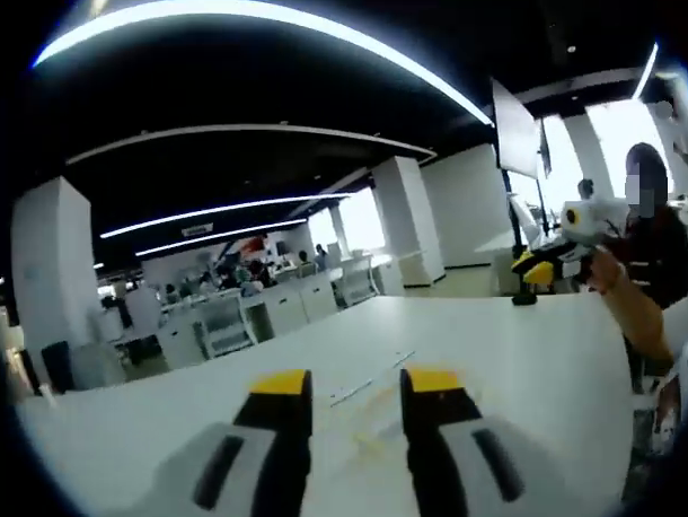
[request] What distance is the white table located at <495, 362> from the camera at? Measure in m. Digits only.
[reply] 0.41
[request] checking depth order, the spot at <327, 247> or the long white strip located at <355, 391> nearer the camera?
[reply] long white strip located at <355, 391>
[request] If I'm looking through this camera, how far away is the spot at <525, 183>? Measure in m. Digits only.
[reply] 3.36
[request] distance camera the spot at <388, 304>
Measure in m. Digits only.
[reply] 1.14
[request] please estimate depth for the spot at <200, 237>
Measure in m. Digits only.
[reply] 5.36
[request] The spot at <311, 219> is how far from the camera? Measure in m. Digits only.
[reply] 5.74
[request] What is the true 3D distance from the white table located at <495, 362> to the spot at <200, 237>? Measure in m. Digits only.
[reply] 6.46
